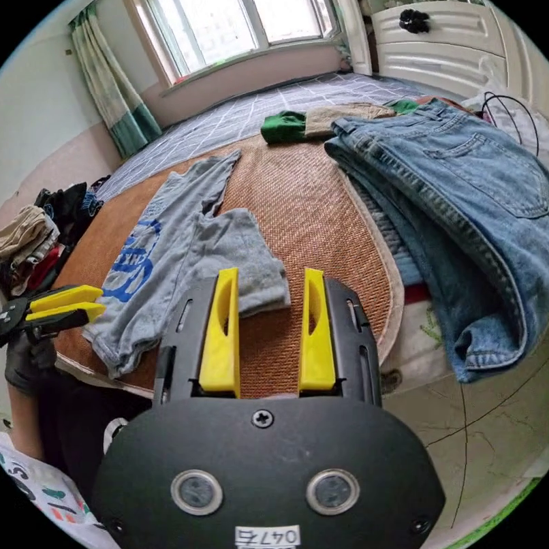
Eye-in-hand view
In this image, is point (x=419, y=174) over 4.1 inches away from the camera?
yes
What's the camera depth reading for point (x=391, y=163) in inches? A rough figure will do. Just the number.
7
how far point (x=117, y=190) from point (x=364, y=225)
In inches, please. A rough figure will do. Just the number.
46
At what distance from the camera does point (x=182, y=134) appear in inches? A rough figure will do. Just the number.
42
Quick sanity check: point (x=364, y=225) more than 4.2 inches out from the camera?
yes
